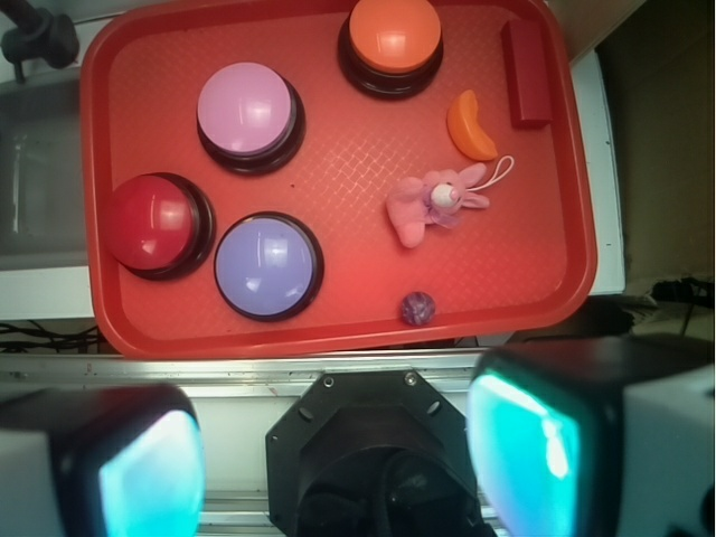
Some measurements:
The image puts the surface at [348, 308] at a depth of 12.0 inches.
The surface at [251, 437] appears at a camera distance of 11.4 inches.
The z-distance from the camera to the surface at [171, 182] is 11.0 inches.
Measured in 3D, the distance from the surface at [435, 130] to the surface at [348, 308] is 6.6 inches.
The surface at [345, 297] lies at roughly 12.0 inches from the camera.
